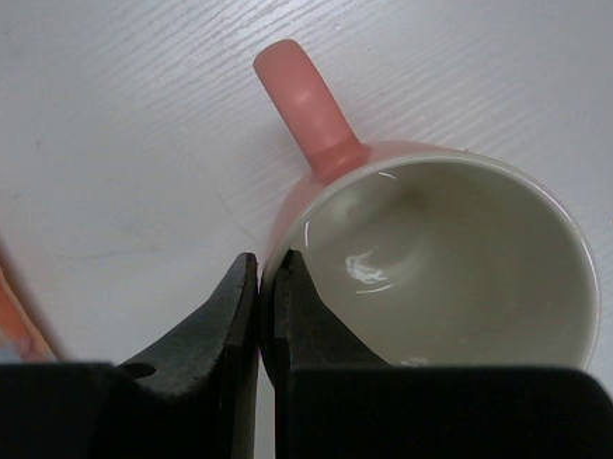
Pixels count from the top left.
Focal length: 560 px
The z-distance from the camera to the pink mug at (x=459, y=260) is 7.2 inches.
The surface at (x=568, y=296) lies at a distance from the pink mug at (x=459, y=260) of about 1.5 inches.
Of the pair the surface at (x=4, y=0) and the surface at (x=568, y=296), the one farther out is the surface at (x=4, y=0).
